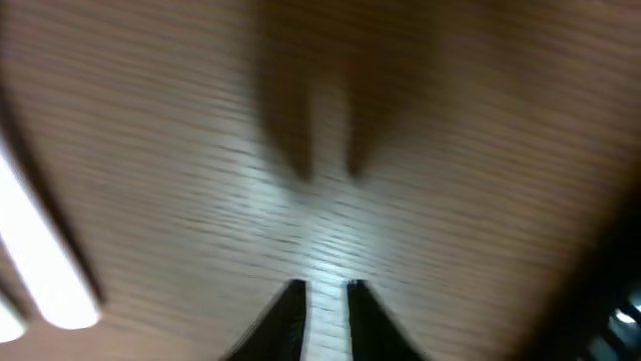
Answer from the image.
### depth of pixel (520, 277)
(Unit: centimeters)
13.2

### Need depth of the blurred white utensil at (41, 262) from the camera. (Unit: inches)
5.4

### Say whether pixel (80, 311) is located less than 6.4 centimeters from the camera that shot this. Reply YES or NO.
NO.

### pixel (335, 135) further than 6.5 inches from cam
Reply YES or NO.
NO.

